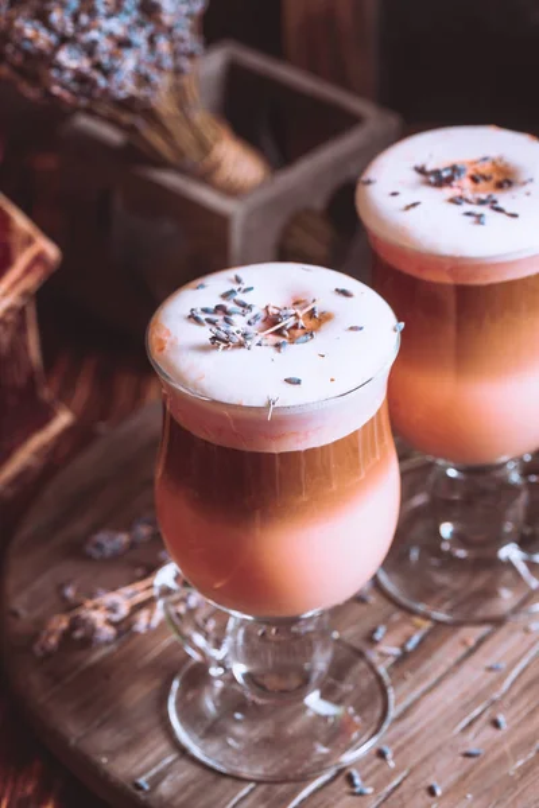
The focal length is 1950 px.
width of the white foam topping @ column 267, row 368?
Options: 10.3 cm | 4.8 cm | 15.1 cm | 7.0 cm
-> 7.0 cm
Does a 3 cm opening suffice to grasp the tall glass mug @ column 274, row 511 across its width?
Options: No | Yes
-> No
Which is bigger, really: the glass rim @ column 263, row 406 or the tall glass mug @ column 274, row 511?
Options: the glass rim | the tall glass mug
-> the tall glass mug
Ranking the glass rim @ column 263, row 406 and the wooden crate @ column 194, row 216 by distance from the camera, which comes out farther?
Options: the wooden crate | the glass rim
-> the wooden crate
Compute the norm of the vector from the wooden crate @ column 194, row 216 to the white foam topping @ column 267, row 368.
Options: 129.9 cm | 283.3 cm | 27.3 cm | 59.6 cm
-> 27.3 cm
